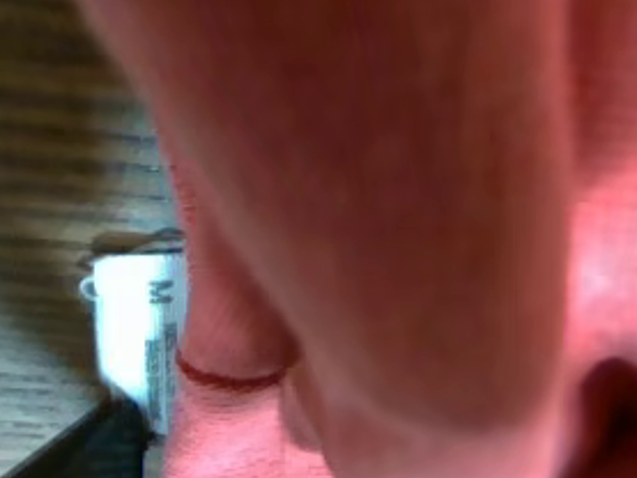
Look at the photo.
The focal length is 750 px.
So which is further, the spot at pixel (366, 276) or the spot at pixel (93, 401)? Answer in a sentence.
Of the spot at pixel (366, 276) and the spot at pixel (93, 401), the camera is farther from the spot at pixel (93, 401).
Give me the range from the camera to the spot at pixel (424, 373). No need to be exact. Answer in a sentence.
The distance between the lens and the spot at pixel (424, 373) is 3 inches.
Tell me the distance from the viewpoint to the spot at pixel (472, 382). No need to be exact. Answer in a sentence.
The camera depth at the spot at pixel (472, 382) is 3 inches.
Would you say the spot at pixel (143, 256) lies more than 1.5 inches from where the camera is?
yes
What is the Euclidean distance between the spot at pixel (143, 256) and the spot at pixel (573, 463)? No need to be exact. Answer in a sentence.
The 3D distance between the spot at pixel (143, 256) and the spot at pixel (573, 463) comes to 2 inches.
